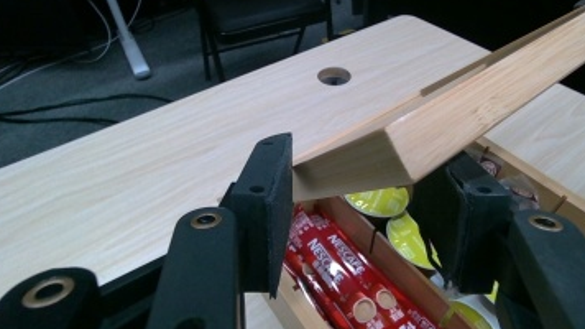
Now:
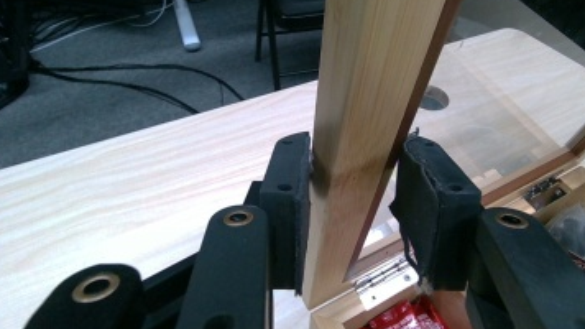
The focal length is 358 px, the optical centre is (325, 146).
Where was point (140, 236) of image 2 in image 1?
[102, 208]
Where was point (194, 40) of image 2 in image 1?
[144, 68]
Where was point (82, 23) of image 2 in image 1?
[28, 66]
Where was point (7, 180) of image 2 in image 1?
out of view
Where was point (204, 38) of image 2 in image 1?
[153, 65]
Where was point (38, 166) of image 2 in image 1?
[8, 172]
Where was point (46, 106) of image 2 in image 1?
[0, 150]
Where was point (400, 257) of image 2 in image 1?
hidden
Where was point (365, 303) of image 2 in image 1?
hidden
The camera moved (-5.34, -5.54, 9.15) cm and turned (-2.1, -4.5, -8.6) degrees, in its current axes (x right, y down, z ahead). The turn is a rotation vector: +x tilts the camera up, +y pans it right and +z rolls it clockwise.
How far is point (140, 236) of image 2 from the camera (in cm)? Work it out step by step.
Same point in image 1: (102, 208)
Lens distortion: small
With the camera's turn undone = (102, 208) rotated by (2.1, 4.5, 8.6) degrees = (135, 162)
Parallax in y = 162 - 236 = -74 px
Pixels from centre = 162 - 146 = 16 px
Depth = (focal length * move down - pixels from centre * move ahead) / parallax = (358 * (-5.54) - 16 * 9.15) / (-74) = (-1983.32 - 146.4) / (-74) = -2129.72 / (-74) = 28.8 cm
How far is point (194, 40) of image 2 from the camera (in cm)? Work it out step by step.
Same point in image 1: (144, 68)
Lens distortion: small
With the camera's turn undone = (144, 68) rotated by (2.1, 4.5, 8.6) degrees = (190, 34)
Parallax in y = 34 - 40 = -6 px, too small to triangulate
Depth ≈ 156.8 cm
